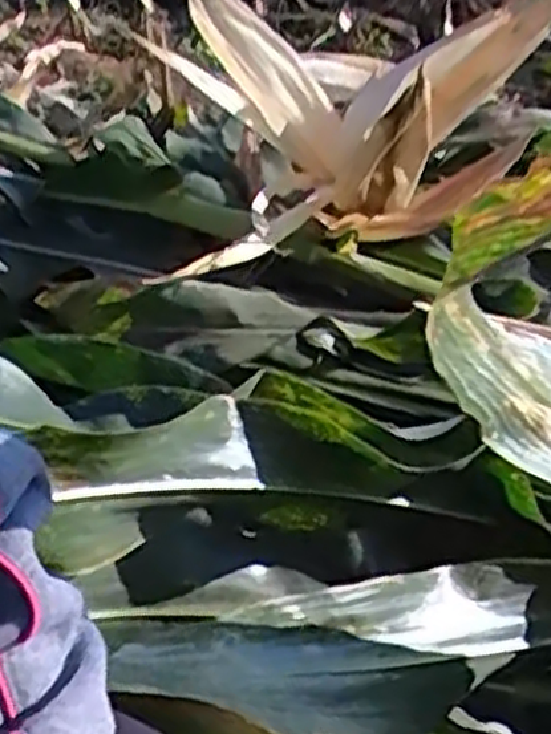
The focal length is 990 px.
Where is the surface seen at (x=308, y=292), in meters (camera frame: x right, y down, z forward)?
(0.031, -0.069, 0.937)

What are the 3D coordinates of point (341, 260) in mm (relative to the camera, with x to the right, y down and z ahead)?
(61, -97, 928)

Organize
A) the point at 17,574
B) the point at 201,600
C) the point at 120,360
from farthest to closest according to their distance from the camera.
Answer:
the point at 120,360 → the point at 201,600 → the point at 17,574

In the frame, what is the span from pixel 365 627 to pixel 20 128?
86.9 centimetres

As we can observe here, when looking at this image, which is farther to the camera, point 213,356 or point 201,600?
point 213,356

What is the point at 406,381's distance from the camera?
0.806 meters

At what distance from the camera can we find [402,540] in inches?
23.86

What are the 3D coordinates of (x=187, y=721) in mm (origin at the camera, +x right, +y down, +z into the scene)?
(-35, 143, 389)

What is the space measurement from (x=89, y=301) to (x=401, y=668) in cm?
44.6

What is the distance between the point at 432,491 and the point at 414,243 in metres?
0.407

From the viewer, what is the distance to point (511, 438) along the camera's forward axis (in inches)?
13.44

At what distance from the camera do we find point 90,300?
0.837 meters

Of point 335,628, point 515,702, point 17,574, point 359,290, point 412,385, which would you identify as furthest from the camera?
point 359,290

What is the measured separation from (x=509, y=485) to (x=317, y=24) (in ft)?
8.005

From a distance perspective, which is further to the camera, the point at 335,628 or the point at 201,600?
the point at 201,600

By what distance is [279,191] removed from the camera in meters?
0.996

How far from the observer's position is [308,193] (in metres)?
0.956

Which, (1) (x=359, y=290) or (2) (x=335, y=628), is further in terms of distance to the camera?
(1) (x=359, y=290)

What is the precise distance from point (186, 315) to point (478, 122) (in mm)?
1353

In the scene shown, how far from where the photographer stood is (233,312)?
2.576 feet

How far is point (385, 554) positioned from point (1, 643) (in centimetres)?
37.4

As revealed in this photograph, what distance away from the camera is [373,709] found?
0.492 m

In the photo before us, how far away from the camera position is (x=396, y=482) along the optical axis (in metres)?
0.591
